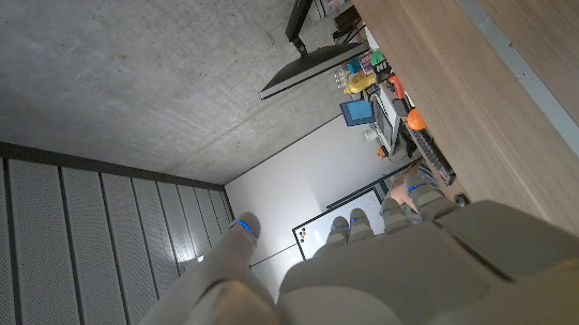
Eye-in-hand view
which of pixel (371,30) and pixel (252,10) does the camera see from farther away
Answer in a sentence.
Pixel (252,10) is further.
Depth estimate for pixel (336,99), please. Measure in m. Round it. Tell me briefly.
Depth: 2.2 m.
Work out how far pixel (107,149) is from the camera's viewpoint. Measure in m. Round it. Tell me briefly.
Somewhere near 1.6 m.
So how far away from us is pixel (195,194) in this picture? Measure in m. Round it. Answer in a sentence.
Its depth is about 2.3 m.
